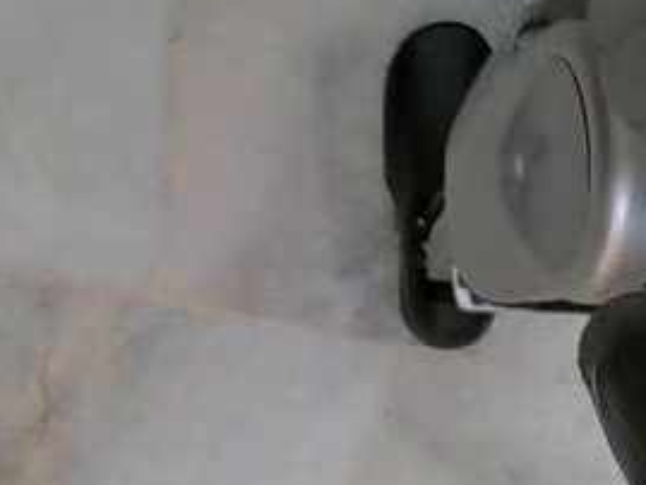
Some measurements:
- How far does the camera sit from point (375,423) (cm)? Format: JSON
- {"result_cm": 62}
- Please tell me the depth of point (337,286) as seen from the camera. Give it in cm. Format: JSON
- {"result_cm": 61}
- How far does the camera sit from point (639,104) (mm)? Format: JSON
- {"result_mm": 219}
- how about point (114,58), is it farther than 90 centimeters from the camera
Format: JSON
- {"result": false}
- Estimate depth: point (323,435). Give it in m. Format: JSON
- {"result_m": 0.62}
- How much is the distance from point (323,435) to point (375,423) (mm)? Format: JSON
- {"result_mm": 35}
